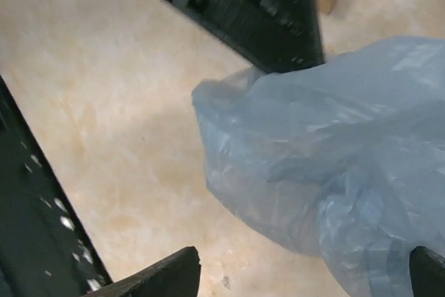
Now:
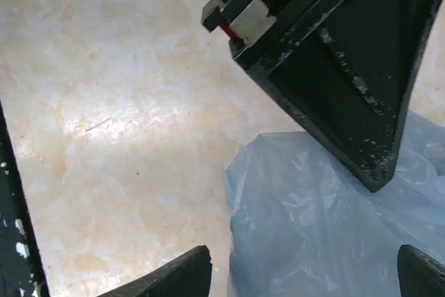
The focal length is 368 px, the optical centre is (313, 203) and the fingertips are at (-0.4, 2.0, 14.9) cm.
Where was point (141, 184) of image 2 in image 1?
[149, 147]
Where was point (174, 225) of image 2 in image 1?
[185, 175]
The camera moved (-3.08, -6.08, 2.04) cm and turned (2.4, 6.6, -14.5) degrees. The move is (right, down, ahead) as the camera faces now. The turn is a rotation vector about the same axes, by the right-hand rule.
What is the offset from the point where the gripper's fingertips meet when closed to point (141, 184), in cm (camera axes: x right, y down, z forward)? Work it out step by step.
In image 1: (149, 147)
Lens distortion: small
Corrected for the turn = (149, 147) rotated by (-2.4, -6.6, 14.5) degrees = (116, 113)
Shift in y = 113 − 184 = -71 px
Pixels from centre = 113 − 203 = -90 px
Depth = (focal length × move down − pixels from centre × move ahead) / shift = (368 × (-6.08) − (-90) × 2.04) / (-71) = (-2237.44 − (-183.6)) / (-71) = -2053.84 / (-71) = 28.9 cm
Right of the camera = (x − centre x) × depth / focal length = (141 − 313) × 28.9 / 368 = -13.5 cm
Down from the camera = (y − centre y) × depth / focal length = (184 − 203) × 28.9 / 368 = -1.5 cm
Offset = (right, down, depth) − fingertips = (-13.5, -1.5, 28.9) − (-0.4, 2.0, 14.9) = (-13.1, -3.5, 14.0) cm
Between the fingers? no
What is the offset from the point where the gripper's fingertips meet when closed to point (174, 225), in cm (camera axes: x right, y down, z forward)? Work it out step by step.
In image 1: (185, 175)
Lens distortion: small
Corrected for the turn = (185, 175) rotated by (-2.4, -6.6, 14.5) degrees = (146, 151)
Shift in y = 151 − 225 = -74 px
Pixels from centre = 151 − 203 = -52 px
Depth = (focal length × move down − pixels from centre × move ahead) / shift = (368 × (-6.08) − (-52) × 2.04) / (-74) = (-2237.44 − (-106.08)) / (-74) = -2131.36 / (-74) = 28.8 cm
Right of the camera = (x − centre x) × depth / focal length = (174 − 313) × 28.8 / 368 = -10.9 cm
Down from the camera = (y − centre y) × depth / focal length = (225 − 203) × 28.8 / 368 = 1.7 cm
Offset = (right, down, depth) − fingertips = (-10.9, 1.7, 28.8) − (-0.4, 2.0, 14.9) = (-10.5, -0.3, 13.9) cm
Between the fingers? no
